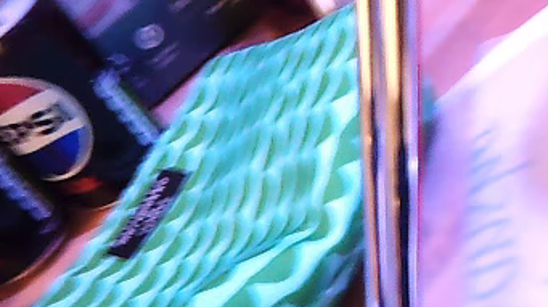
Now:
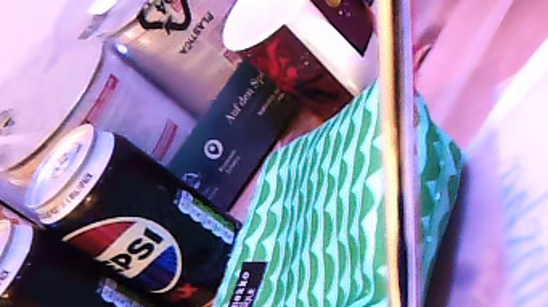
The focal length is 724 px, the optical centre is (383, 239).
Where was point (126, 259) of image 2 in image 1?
[21, 131]
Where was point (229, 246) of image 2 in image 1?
[145, 148]
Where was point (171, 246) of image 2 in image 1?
[79, 129]
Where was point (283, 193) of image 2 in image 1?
[225, 102]
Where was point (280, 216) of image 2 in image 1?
[216, 125]
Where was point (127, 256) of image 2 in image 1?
[24, 128]
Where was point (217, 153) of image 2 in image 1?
[156, 41]
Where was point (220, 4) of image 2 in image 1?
out of view
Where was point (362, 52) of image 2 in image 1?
out of view
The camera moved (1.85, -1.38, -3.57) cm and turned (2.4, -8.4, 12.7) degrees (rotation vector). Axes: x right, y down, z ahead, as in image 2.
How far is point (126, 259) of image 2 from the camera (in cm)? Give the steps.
Match in image 1: (21, 131)
Lens distortion: small
With the camera's turn undone = (21, 131) rotated by (-2.4, 8.4, -12.7) degrees = (135, 233)
Shift in y = 233 − 259 = -26 px
Pixels from centre = 233 − 239 = -6 px
Depth = (focal length × move down − pixels from centre × move ahead) ÷ shift = (724 × (-1.38) − (-6) × (-3.57)) ÷ (-26) = (-999.12 − 21.42) ÷ (-26) = -1020.54 ÷ (-26) = 39.3 cm
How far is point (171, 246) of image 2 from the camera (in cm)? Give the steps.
Match in image 1: (79, 129)
Lens distortion: small
With the camera's turn undone = (79, 129) rotated by (-2.4, 8.4, -12.7) degrees = (185, 219)
Shift in y = 219 − 246 = -27 px
Pixels from centre = 219 − 239 = -20 px
Depth = (focal length × move down − pixels from centre × move ahead) ÷ shift = (724 × (-1.38) − (-20) × (-3.57)) ÷ (-27) = (-999.12 − 71.4) ÷ (-27) = -1070.52 ÷ (-27) = 39.6 cm
